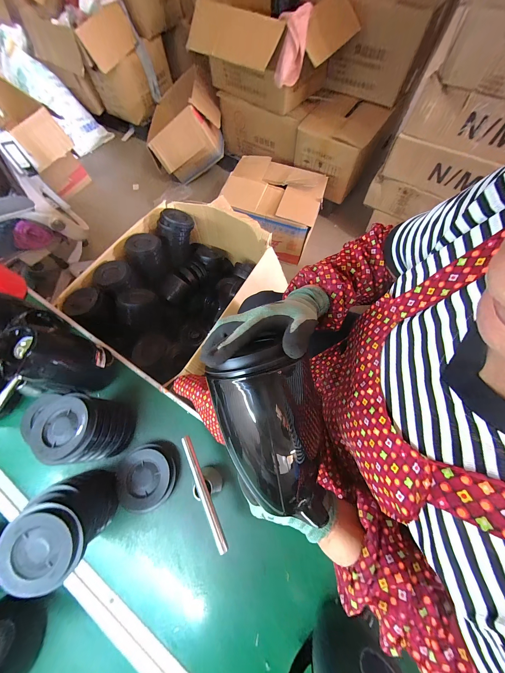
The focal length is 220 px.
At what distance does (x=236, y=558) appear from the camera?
42.1 centimetres

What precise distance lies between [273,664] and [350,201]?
2.093 metres

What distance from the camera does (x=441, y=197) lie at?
1.157 m

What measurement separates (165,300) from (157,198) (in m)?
1.857

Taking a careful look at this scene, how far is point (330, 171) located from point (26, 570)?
208.5 cm

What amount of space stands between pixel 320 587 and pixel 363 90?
239.3 cm

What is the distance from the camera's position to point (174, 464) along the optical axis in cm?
48.2

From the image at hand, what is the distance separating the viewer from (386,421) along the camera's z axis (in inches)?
9.15

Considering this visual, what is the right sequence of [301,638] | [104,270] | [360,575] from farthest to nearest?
[104,270], [301,638], [360,575]

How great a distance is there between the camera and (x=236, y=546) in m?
0.427

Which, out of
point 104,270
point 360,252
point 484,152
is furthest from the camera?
point 484,152

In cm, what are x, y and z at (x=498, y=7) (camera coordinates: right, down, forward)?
(78.3, -104.7, 69.9)

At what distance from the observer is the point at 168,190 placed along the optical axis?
2.082 m

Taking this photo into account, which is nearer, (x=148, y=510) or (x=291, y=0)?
(x=148, y=510)

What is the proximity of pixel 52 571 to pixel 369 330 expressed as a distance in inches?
23.36

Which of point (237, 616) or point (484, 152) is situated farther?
point (484, 152)

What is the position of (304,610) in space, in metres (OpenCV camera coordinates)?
(0.095, 0.499, 0.400)

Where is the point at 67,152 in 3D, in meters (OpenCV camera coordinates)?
(-1.483, -1.477, 1.764)

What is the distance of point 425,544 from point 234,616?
41.8cm

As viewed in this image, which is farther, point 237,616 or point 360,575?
point 237,616

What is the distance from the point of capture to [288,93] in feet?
4.450

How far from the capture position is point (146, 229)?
860 millimetres

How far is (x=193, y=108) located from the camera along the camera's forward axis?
149.9 centimetres
